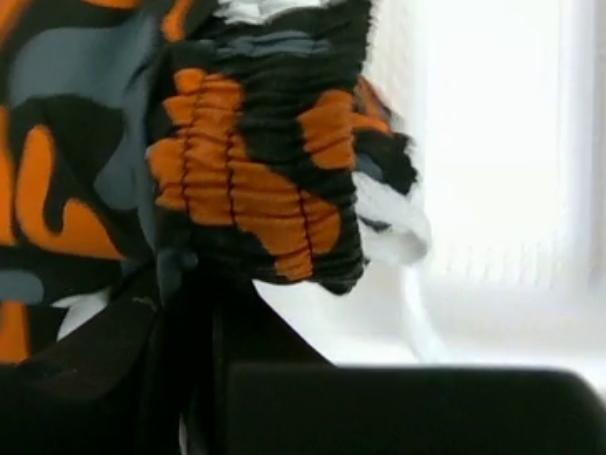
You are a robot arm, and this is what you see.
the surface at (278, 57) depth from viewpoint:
96 mm
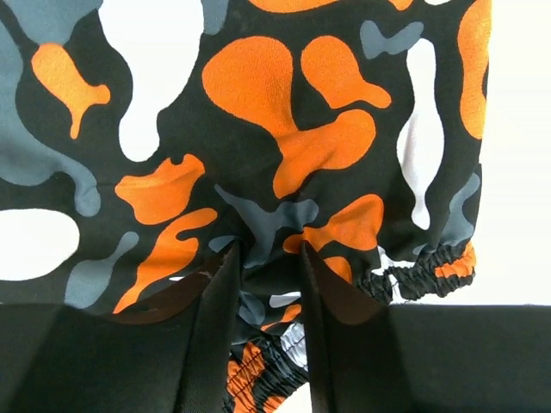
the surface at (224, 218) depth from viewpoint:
138 mm
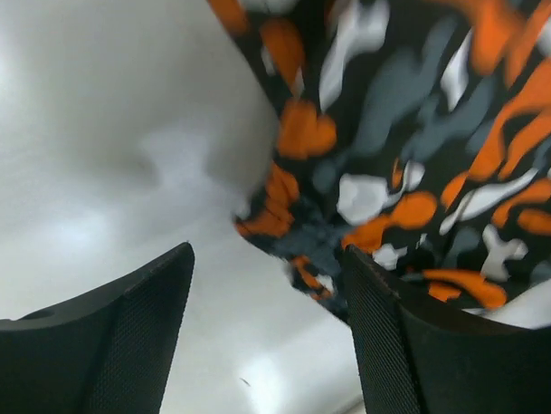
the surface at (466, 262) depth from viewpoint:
225 mm
